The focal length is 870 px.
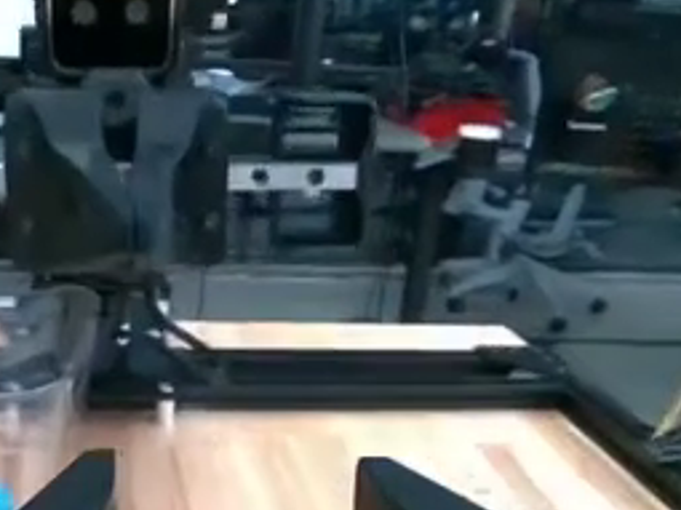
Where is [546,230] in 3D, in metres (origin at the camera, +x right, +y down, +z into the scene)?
(0.782, -0.083, 3.617)

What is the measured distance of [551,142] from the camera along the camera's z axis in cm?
228.6

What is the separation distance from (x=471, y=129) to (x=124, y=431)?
196.9 centimetres

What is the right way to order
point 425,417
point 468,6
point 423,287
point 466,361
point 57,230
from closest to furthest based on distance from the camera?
point 57,230 → point 425,417 → point 466,361 → point 423,287 → point 468,6

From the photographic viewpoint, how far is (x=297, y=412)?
635 mm

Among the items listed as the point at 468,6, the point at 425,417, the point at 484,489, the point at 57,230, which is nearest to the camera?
the point at 57,230

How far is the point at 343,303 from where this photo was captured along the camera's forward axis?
3.28 meters

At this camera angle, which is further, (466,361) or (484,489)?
(466,361)

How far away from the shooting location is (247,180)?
319 mm

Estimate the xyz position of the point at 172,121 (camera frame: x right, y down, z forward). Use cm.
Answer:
(-5.6, -4.4, 28.4)

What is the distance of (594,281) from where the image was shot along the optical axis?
12.419ft

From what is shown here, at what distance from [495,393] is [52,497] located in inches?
24.87

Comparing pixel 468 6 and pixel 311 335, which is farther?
pixel 468 6

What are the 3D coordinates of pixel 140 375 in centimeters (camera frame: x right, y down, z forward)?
(-14.7, 8.8, 61.3)

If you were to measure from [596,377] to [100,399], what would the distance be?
2705 mm

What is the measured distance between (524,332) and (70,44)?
322.5 cm

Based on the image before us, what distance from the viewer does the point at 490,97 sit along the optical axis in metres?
2.66

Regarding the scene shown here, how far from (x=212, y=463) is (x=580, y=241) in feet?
11.15

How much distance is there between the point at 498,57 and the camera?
9.055 ft

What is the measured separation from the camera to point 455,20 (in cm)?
361.7

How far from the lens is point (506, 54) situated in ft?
8.82

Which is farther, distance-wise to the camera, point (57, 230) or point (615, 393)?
point (615, 393)

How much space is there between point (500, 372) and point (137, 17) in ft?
1.65
